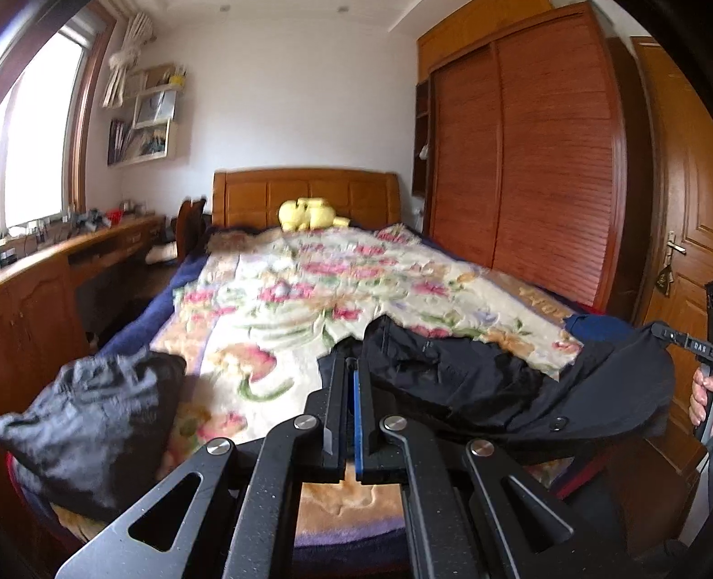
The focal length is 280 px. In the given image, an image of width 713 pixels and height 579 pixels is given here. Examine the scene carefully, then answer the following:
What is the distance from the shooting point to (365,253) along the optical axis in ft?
4.93

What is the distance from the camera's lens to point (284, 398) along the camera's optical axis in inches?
17.99

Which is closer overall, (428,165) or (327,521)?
(327,521)

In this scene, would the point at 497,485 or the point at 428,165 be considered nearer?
the point at 497,485

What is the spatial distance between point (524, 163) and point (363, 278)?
94.9 centimetres

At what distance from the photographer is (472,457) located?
0.06 metres

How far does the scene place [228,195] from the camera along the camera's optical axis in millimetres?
1825

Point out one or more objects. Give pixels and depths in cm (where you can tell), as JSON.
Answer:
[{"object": "black garment", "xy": [485, 384]}, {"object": "floral blanket", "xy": [286, 312], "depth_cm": 79.1}]

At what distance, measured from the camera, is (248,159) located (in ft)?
6.14

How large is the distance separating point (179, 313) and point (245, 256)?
2.280ft

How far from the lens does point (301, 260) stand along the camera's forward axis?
1.34m

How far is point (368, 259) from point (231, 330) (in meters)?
0.87

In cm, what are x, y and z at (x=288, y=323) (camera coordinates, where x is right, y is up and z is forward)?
(-18.2, -9.0, 72.6)

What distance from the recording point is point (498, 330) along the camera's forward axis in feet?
2.41

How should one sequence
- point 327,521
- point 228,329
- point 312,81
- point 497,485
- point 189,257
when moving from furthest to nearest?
1. point 312,81
2. point 189,257
3. point 228,329
4. point 327,521
5. point 497,485

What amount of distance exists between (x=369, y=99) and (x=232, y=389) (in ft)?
7.76

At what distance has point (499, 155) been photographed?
1.20 metres

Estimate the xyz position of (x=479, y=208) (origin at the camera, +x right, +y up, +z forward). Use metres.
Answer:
(0.695, 0.461, 1.427)
